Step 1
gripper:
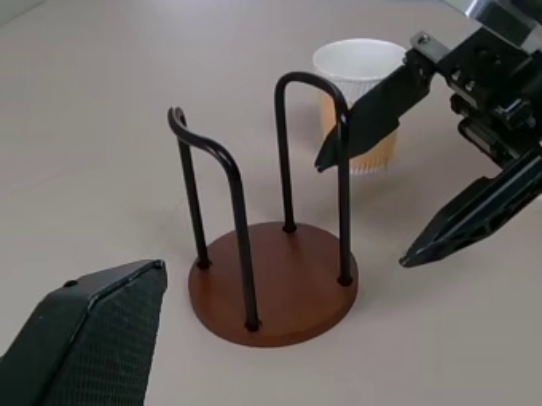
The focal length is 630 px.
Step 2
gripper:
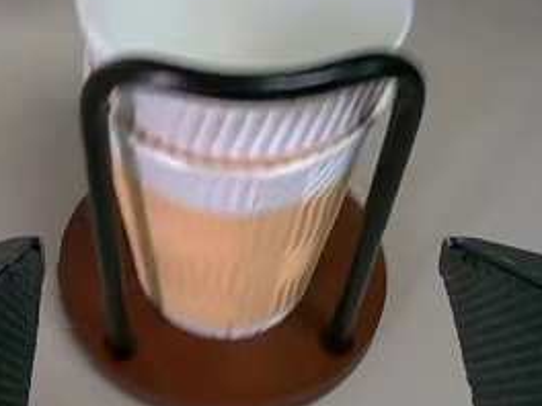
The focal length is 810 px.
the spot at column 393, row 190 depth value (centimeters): 19.6
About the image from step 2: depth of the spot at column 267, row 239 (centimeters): 19.1
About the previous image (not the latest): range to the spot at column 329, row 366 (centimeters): 32.6
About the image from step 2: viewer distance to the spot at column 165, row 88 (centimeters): 14.4
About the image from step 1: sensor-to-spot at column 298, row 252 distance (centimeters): 39.1
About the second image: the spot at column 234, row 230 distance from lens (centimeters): 18.5
